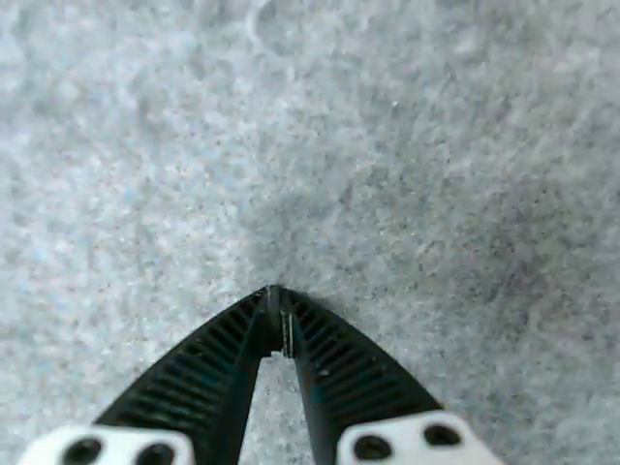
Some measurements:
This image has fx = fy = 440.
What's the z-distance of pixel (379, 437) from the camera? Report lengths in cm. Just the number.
7.5
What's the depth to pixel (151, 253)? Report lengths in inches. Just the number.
5.3
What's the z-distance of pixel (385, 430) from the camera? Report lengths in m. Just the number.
0.076
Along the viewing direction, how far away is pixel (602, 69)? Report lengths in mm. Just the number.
117
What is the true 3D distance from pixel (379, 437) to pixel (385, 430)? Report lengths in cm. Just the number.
0.2
